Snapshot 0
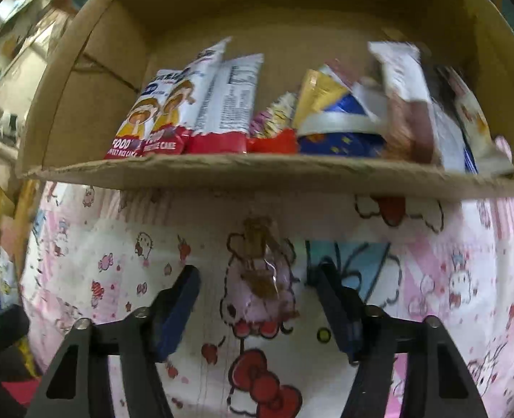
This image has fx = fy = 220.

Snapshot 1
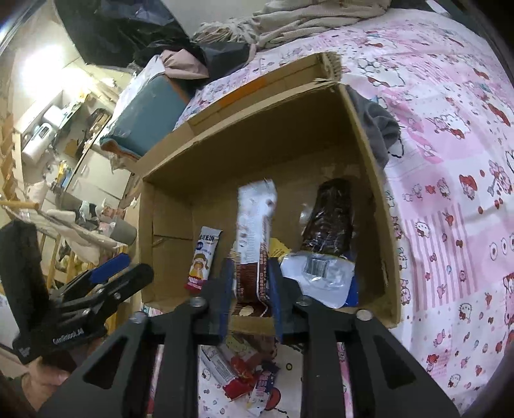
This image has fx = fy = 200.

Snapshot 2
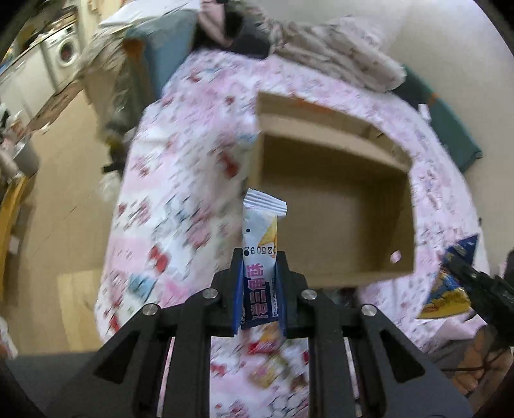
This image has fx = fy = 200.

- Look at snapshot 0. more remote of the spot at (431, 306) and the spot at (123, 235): The spot at (123, 235)
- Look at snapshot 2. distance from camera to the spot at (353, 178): 339 mm
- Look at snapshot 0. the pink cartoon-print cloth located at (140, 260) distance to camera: 137 mm
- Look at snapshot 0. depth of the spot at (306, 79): 117 mm
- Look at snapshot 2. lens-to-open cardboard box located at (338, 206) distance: 344 mm
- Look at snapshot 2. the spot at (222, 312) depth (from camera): 73 mm
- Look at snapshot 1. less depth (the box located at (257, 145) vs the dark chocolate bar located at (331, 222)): The dark chocolate bar
